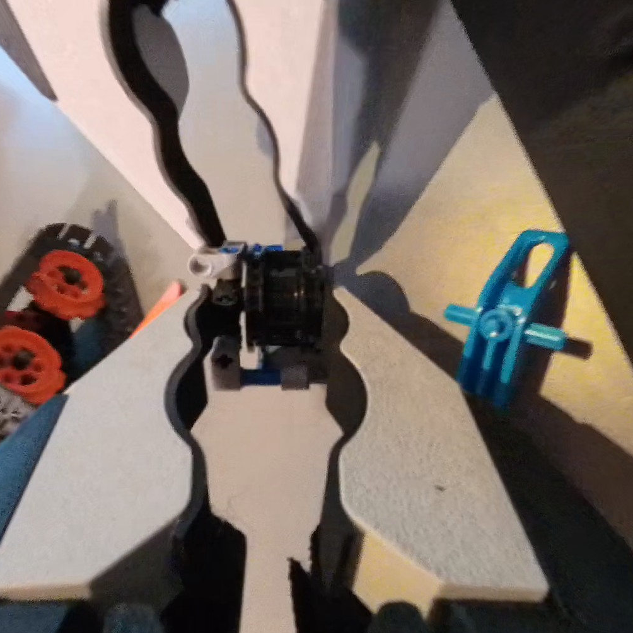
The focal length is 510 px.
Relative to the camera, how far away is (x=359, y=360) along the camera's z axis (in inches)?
4.03

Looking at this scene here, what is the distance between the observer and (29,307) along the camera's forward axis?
246 millimetres

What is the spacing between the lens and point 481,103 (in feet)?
0.484

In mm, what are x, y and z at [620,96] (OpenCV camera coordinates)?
(59, -43, 109)

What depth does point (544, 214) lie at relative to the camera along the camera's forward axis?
13.5 cm

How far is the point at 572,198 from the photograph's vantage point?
115 millimetres

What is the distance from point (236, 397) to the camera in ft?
0.645

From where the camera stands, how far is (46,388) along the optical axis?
0.200 m

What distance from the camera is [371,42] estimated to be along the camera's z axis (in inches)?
6.78

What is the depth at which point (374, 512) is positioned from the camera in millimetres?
71

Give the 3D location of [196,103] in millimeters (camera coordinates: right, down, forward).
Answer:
(-55, -95, 228)

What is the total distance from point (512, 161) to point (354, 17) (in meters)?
0.080

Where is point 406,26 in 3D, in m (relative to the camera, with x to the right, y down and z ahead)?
(0.026, -0.088, 0.164)

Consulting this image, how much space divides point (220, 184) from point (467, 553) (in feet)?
0.593
